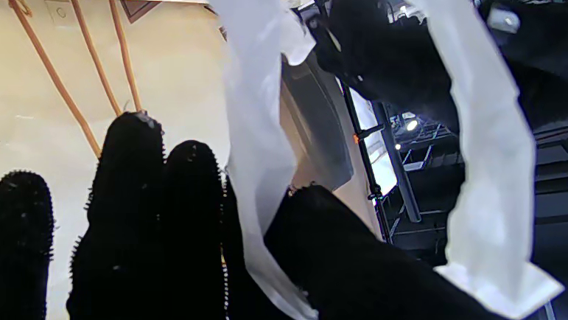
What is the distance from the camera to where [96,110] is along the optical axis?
0.507m

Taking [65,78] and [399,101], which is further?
[65,78]

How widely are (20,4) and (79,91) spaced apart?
0.411 ft

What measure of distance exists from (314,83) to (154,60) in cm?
44.8

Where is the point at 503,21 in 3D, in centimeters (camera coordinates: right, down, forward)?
(9.6, -6.2, 21.1)

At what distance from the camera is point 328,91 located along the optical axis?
1008mm

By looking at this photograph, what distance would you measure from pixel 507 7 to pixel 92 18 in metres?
0.513

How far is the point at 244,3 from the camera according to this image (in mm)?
94

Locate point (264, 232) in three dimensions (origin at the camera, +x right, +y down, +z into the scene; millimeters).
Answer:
(-5, 18, 100)

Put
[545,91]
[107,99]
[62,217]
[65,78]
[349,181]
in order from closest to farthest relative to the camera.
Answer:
[545,91], [62,217], [65,78], [107,99], [349,181]

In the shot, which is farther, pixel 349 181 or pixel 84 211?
pixel 349 181

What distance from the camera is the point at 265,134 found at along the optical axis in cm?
9.8

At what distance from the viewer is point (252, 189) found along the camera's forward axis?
9.9 cm

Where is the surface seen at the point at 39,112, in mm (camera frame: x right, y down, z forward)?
(-284, -57, 424)

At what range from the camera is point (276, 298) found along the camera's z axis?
10.0cm

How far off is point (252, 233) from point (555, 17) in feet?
0.601

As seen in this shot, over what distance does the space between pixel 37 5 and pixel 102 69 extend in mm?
113

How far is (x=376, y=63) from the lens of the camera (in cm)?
23.2

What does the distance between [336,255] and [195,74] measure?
24.84 inches

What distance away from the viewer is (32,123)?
1.351ft

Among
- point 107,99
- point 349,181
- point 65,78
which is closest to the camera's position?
point 65,78

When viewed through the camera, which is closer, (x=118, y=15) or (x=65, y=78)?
(x=65, y=78)

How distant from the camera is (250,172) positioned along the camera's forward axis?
98 mm
